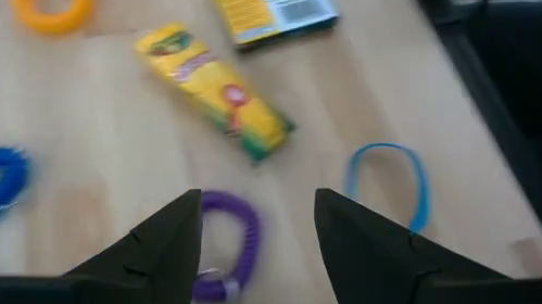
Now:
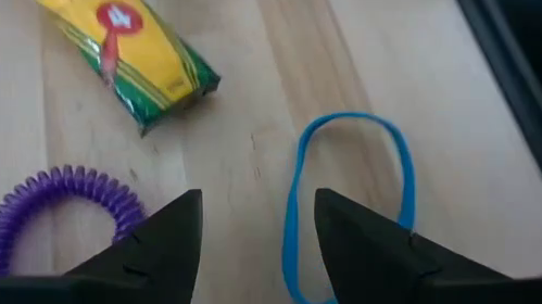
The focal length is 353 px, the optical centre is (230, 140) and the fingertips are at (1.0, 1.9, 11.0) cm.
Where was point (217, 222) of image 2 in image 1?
[304, 222]
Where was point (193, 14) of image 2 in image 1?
[269, 80]
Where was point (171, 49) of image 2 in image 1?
[268, 112]
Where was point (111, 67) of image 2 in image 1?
[235, 129]
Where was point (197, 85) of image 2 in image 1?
[284, 133]
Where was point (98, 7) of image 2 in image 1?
[220, 90]
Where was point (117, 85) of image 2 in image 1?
[239, 139]
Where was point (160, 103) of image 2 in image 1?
[265, 148]
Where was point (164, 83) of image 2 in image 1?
[266, 134]
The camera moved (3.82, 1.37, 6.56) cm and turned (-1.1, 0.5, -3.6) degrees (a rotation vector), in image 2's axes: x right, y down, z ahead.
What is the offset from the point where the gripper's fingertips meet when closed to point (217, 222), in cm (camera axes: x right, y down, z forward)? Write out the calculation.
Match in image 1: (304, 222)
Lens distortion: small
Corrected for the turn = (304, 222) rotated by (1.1, -0.5, 3.6) degrees = (295, 219)
Parallax in x = 295 - 217 = 78 px
Pixels from centre = 295 - 230 = 65 px
Depth = (focal length * move right - pixels from centre * move ahead) / parallax = (353 * 3.82 - 65 * 6.56) / 78 = (1348.46 - 426.4) / 78 = 922.06 / 78 = 11.8 cm
Right of the camera = (x - centre x) * depth / focal length = (217 - 230) * 11.8 / 353 = -0.4 cm
Down from the camera = (y - centre y) * depth / focal length = (222 - 140) * 11.8 / 353 = 2.7 cm
From the fingertips = (right, down, depth) - fingertips = (-0.4, 2.7, 11.8) - (1.0, 1.9, 11.0) = (-1.4, 0.8, 0.8) cm
Between the fingers? maybe
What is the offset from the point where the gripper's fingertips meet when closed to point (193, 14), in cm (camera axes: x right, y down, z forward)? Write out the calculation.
Match in image 1: (269, 80)
Lens distortion: small
Corrected for the turn = (269, 80) rotated by (1.1, -0.5, 3.6) degrees = (270, 76)
Parallax in x = 270 - 193 = 77 px
Pixels from centre = 270 - 230 = 40 px
Depth = (focal length * move right - pixels from centre * move ahead) / parallax = (353 * 3.82 - 40 * 6.56) / 77 = (1348.46 - 262.4) / 77 = 1086.06 / 77 = 14.1 cm
Right of the camera = (x - centre x) * depth / focal length = (193 - 230) * 14.1 / 353 = -1.5 cm
Down from the camera = (y - centre y) * depth / focal length = (14 - 140) * 14.1 / 353 = -5.0 cm
From the fingertips = (right, down, depth) - fingertips = (-1.5, -5.0, 14.1) - (1.0, 1.9, 11.0) = (-2.5, -6.9, 3.1) cm
Between the fingers? no
